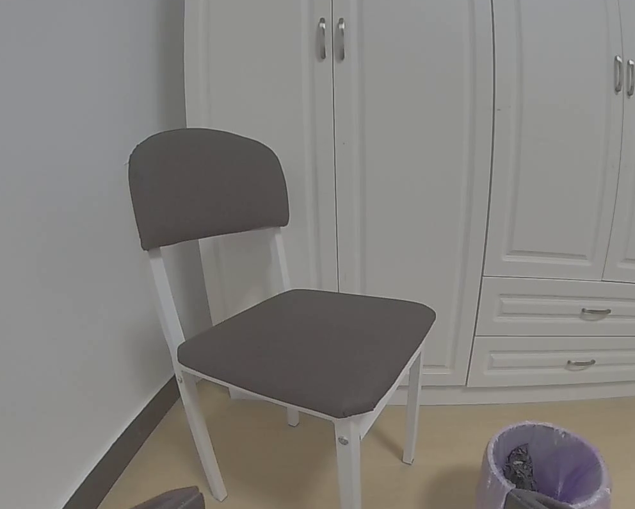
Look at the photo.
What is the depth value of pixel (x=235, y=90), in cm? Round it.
85 centimeters

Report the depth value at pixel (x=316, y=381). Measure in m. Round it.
0.41 meters

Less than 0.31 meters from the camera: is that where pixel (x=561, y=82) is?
no

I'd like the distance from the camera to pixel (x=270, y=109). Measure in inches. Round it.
33 inches

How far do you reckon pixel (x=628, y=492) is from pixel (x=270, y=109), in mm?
1354 millimeters

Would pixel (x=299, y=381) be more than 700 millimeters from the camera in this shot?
no

